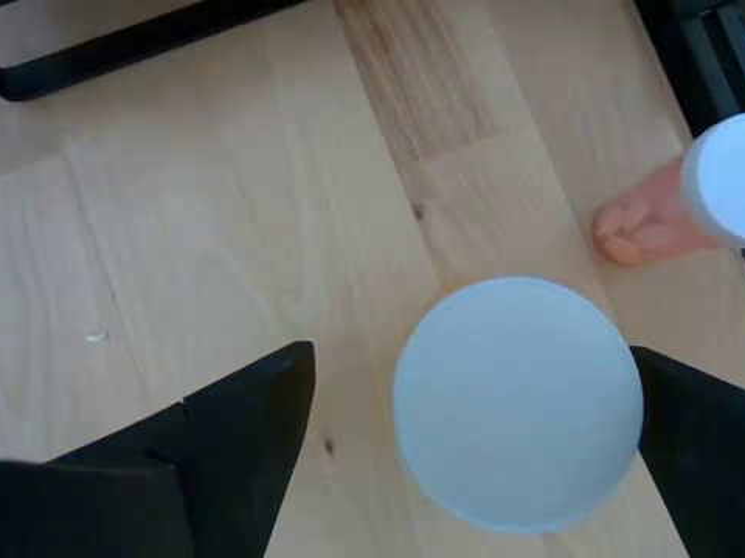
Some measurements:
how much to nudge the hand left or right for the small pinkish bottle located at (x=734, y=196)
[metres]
right: 0.049 metres
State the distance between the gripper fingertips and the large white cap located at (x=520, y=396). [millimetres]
24 millimetres
